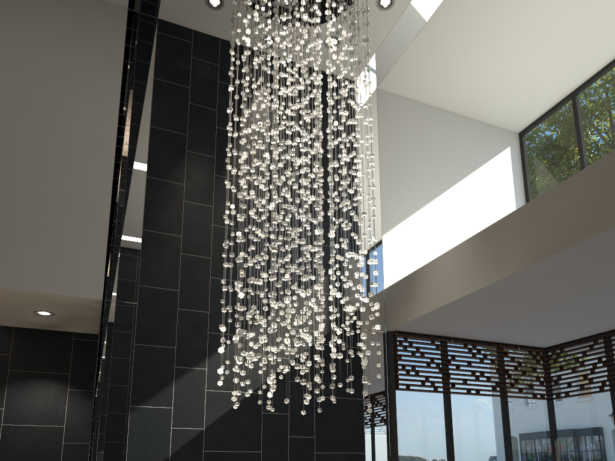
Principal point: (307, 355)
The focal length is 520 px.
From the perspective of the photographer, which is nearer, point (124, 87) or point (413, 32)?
point (124, 87)

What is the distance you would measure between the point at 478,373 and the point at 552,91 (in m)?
3.69

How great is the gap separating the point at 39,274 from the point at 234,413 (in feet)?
6.86

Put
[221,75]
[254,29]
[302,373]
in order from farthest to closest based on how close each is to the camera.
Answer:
[221,75] > [254,29] > [302,373]

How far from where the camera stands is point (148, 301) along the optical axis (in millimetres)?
4783

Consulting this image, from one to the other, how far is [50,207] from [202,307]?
158 centimetres

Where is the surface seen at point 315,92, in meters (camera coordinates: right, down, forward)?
(0.07, -2.26, 4.46)

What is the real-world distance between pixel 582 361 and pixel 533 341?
1.89 feet

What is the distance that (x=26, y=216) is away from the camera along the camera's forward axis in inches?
178

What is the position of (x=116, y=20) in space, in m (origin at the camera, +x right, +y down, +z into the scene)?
(-1.93, -3.39, 5.24)

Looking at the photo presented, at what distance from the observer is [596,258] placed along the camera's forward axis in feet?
12.3

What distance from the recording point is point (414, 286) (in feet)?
17.3

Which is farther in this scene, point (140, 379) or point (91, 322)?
point (91, 322)

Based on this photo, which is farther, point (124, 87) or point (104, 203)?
point (124, 87)

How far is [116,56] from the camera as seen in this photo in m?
5.16

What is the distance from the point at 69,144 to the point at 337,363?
3.30m

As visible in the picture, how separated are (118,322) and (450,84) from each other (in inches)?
194

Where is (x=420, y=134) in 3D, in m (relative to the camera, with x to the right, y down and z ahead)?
(1.43, -2.80, 6.56)

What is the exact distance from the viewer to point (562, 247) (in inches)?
143

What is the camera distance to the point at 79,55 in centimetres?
501

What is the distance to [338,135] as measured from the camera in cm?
604

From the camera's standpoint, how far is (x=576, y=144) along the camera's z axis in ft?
21.0

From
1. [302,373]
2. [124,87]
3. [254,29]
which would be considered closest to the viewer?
[302,373]
